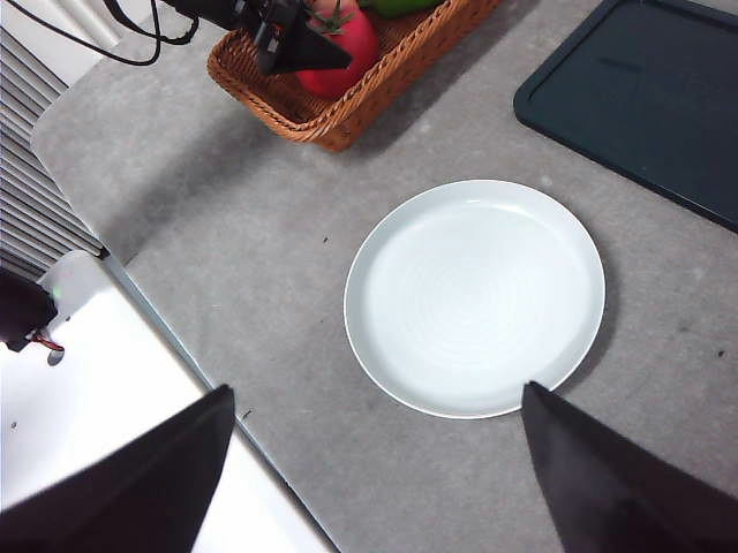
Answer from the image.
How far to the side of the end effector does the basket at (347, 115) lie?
left: 2.6cm
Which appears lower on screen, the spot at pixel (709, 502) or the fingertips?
the spot at pixel (709, 502)
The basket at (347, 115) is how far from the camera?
43.7cm
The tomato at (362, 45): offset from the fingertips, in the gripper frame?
left: 1.4cm; up: 9.5cm; forward: 41.4cm
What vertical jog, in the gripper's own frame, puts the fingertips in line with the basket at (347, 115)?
up: 3.9cm
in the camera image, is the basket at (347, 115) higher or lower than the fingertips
higher
